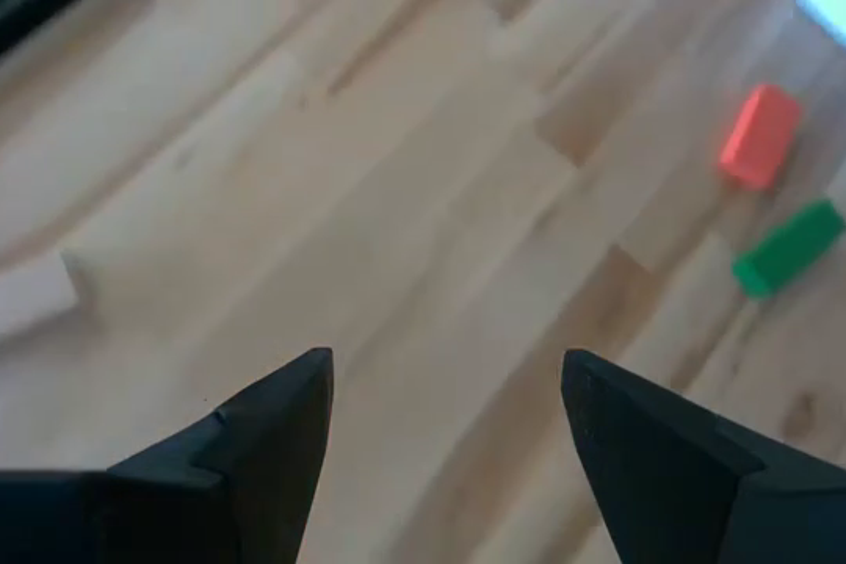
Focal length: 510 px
Operator: After turning the picture upside down, would the red block near (754, 155) end up nearer the bottom edge than the green bar?
Robot: Yes.
Operator: If you cropped rows off the bottom of the photo one at a time, which of the red block near (754, 155) or the green bar would disappear first?
Robot: The green bar.
Operator: If a marble started at the red block near (754, 155) and rolled straight toward the right edge of the photo, would it cross the photo's centre line?
Robot: No.
